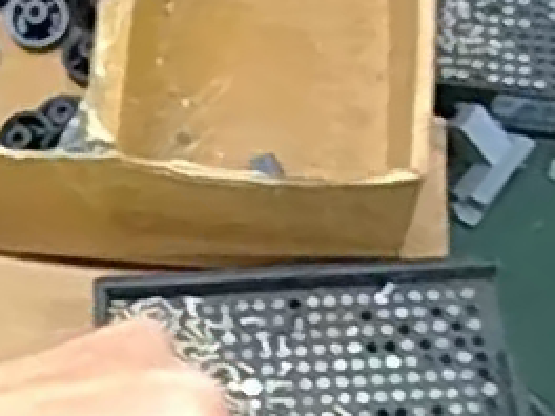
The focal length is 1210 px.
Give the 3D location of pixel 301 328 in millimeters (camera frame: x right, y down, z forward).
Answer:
(8, 40, 403)

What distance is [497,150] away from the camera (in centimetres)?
45.5

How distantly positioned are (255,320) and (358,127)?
0.091 m

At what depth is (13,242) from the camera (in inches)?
16.46

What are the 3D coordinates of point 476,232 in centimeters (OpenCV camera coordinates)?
(7.2, 0.9, 45.2)

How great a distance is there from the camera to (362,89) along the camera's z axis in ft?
1.516

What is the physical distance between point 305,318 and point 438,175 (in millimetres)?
80

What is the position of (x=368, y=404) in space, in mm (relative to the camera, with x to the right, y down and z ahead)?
(29, 63, 391)

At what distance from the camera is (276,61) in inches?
18.53

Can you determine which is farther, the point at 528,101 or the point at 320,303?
the point at 528,101

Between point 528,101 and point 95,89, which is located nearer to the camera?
point 95,89

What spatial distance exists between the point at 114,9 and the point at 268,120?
0.087 metres

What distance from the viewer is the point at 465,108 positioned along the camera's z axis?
459 millimetres

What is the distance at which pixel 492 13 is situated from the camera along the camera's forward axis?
49.0 cm

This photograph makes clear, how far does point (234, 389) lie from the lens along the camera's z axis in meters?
0.389

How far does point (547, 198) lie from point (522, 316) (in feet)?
0.165

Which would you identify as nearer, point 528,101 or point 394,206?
point 394,206

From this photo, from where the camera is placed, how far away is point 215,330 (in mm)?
398

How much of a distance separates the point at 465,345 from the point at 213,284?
3.36 inches

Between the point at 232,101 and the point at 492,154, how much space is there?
0.098m

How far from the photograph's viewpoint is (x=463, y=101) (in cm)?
46.2
